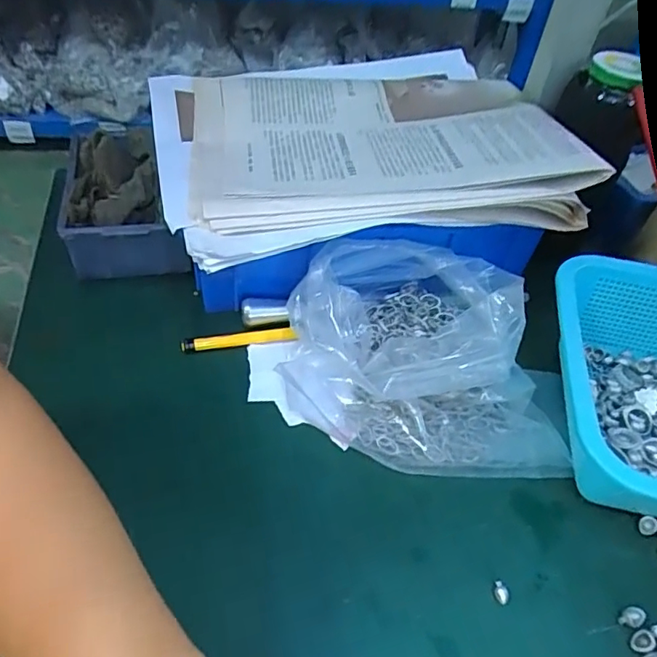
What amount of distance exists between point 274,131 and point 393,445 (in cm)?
24.4

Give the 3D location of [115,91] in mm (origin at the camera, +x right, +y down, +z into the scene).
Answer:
(-784, -869, 1996)

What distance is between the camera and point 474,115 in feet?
1.393

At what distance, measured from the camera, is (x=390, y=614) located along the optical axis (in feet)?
0.961

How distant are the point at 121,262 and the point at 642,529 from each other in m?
0.411

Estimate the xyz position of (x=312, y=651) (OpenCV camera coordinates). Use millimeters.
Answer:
(-8, 163, 275)

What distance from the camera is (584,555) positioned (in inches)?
12.73

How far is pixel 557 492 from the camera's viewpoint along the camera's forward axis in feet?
1.140

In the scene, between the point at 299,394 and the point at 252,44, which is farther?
the point at 252,44

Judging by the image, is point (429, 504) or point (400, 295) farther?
point (400, 295)

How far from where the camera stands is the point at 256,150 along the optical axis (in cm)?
39.0

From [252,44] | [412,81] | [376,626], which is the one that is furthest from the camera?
[252,44]

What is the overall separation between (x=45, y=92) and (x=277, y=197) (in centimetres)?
225.3

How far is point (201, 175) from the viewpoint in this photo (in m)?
0.372

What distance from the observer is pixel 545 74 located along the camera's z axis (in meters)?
0.441

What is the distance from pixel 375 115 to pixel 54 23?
6.870ft

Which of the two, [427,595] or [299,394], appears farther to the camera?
[299,394]

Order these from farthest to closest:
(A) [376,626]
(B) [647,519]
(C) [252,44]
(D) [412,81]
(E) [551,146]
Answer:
(C) [252,44]
(D) [412,81]
(E) [551,146]
(B) [647,519]
(A) [376,626]

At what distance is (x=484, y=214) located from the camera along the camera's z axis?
36.9 centimetres

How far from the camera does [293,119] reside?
0.415 meters

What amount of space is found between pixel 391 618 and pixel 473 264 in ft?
0.773

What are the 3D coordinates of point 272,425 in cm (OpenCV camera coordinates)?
(-3.8, 6.5, 36.3)

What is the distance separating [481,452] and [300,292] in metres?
0.158
